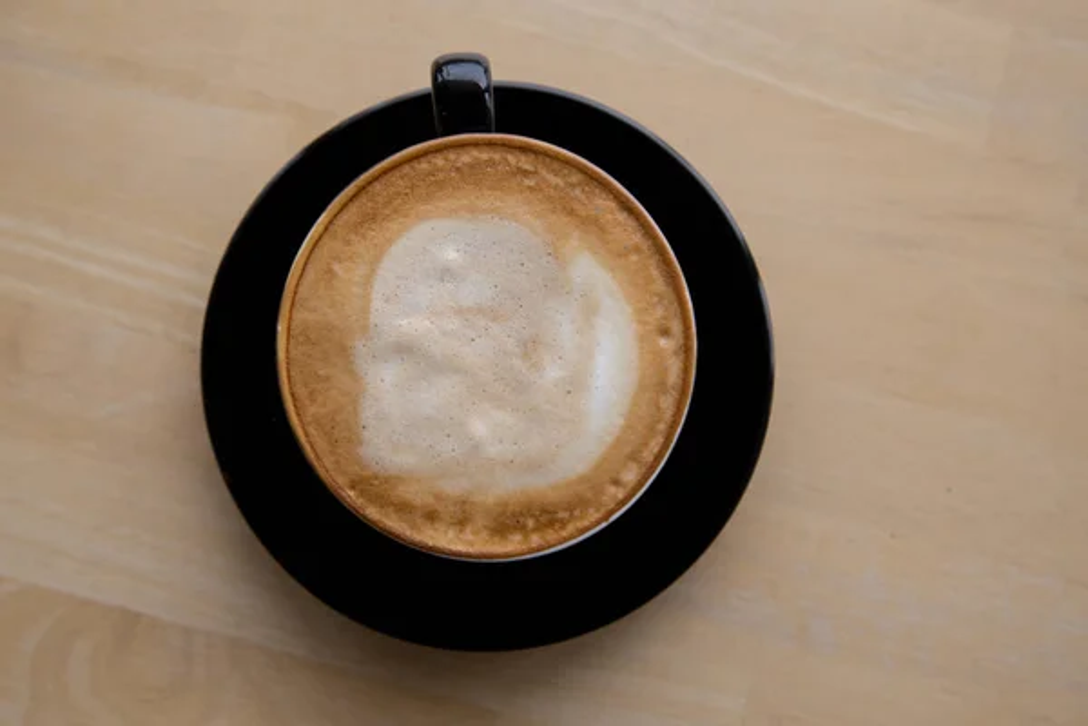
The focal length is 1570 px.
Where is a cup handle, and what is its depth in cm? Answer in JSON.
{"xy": [463, 95], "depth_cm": 37.3}
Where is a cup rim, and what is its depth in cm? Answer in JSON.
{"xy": [312, 245], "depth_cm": 36.8}
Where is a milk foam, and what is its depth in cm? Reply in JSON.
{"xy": [490, 360], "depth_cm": 36.6}
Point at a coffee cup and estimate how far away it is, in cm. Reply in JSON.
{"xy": [486, 338], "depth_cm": 36.7}
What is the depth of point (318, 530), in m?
0.392
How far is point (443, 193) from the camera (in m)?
0.372
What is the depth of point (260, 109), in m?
0.422
